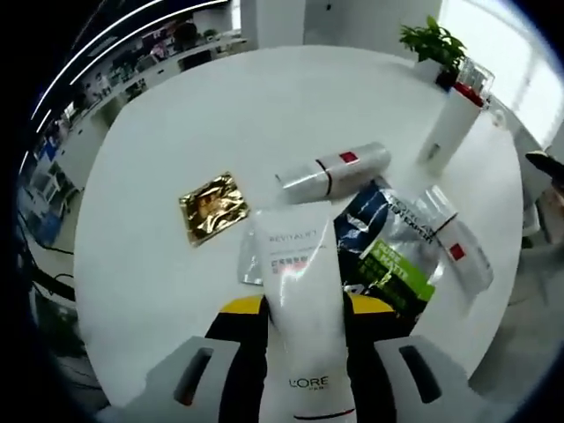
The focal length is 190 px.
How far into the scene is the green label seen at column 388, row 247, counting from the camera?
Roughly 14.7cm.
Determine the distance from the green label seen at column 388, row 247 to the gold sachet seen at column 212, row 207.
Roughly 16.4cm.
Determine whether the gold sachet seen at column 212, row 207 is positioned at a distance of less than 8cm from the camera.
No.
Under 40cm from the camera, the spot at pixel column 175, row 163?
Yes.
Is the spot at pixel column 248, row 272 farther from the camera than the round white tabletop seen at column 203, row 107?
No.
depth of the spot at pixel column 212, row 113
Roughly 26.1cm.
